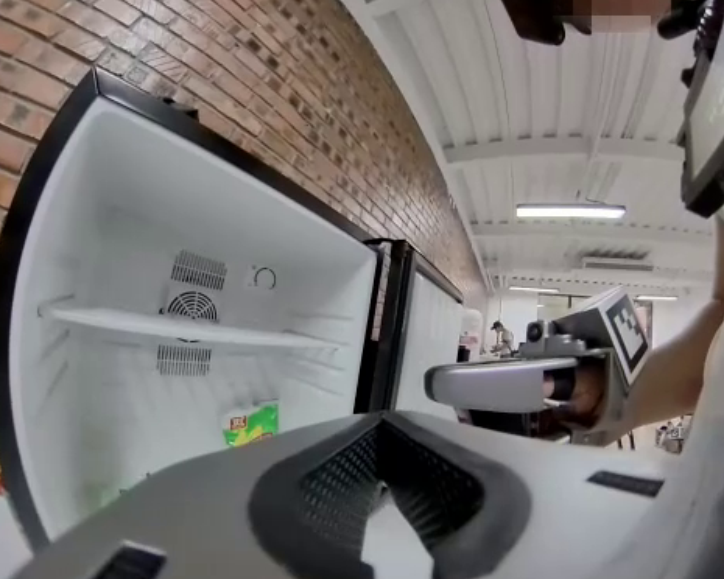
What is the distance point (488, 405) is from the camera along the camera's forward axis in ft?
0.390

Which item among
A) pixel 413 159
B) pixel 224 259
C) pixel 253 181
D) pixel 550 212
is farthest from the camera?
pixel 550 212

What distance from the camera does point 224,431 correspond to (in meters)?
0.352

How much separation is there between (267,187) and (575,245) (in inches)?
169.64

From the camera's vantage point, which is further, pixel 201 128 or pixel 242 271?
pixel 242 271

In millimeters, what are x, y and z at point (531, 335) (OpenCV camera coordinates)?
(152, 41, 179)

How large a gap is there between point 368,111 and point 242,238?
94.9cm

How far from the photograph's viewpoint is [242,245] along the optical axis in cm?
36.1

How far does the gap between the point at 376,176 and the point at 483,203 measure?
238.6 cm

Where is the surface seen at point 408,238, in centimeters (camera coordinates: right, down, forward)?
(27.5, -30.2, 135.1)

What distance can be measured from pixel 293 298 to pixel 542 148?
7.574ft

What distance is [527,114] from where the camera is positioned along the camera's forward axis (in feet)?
4.435

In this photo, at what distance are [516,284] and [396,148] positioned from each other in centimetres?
367.7

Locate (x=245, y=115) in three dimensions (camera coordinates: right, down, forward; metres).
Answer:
(-0.306, -0.447, 0.495)

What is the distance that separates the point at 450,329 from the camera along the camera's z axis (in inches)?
23.64

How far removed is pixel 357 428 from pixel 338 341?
0.931 ft

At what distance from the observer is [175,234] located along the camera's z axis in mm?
300

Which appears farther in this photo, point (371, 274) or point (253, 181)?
point (371, 274)

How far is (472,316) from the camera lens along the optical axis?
5.156 feet

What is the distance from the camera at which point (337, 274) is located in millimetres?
404

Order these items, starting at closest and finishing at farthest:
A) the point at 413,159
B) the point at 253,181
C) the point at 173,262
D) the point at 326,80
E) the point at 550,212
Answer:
the point at 253,181
the point at 173,262
the point at 326,80
the point at 413,159
the point at 550,212

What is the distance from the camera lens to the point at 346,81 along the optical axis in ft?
2.536

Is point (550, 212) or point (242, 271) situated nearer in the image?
point (242, 271)
